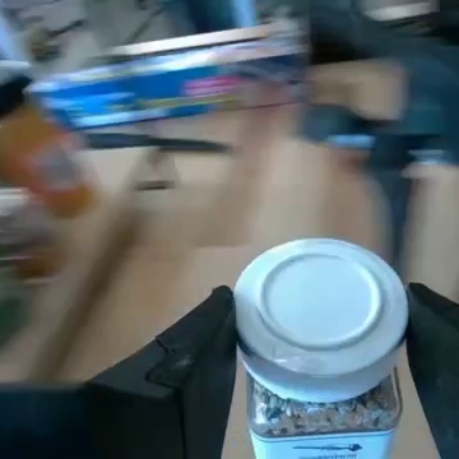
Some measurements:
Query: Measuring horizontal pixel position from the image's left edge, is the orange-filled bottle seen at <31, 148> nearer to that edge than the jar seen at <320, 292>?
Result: yes
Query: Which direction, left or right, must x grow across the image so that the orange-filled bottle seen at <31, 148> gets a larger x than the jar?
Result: left
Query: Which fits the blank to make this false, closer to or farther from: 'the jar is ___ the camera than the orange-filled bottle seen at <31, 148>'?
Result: farther from
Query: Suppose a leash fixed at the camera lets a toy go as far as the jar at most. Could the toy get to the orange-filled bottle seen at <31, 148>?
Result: no
